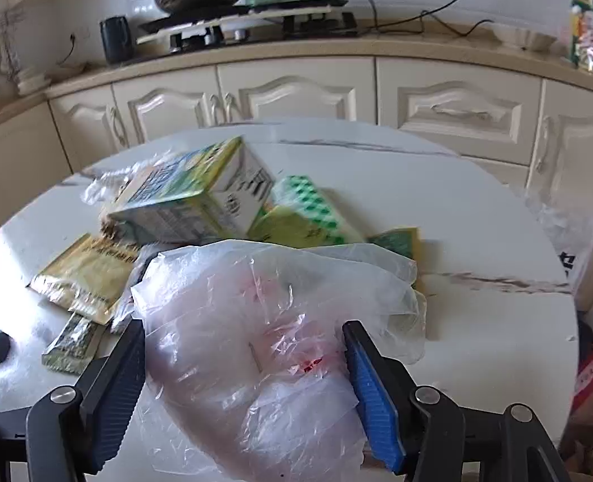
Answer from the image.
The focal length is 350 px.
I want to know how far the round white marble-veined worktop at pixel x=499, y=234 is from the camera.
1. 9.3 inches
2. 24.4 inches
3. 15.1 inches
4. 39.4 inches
1

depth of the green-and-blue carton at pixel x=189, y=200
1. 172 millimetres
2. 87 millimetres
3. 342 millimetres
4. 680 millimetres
1

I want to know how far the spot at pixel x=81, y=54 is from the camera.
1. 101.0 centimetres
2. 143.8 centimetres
2

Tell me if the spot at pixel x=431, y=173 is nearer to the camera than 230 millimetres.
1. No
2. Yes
1

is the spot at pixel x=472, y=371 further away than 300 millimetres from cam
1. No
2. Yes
1

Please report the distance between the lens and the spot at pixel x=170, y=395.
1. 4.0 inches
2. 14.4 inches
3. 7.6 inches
1

